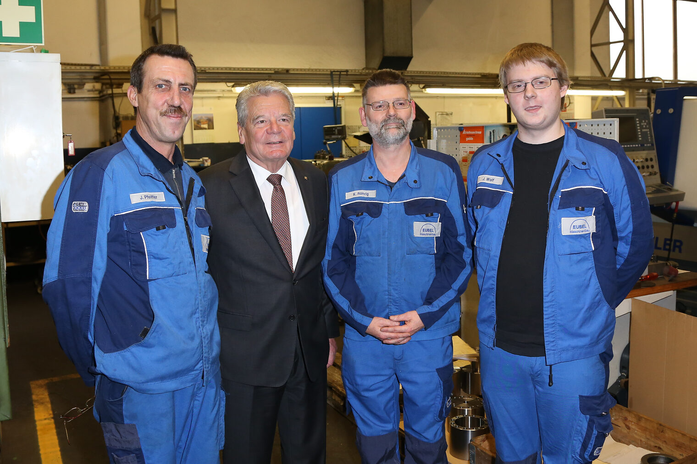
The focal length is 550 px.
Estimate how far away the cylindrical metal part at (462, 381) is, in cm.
331.6
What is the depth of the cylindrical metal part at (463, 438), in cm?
275.8
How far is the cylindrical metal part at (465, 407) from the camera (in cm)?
300.2
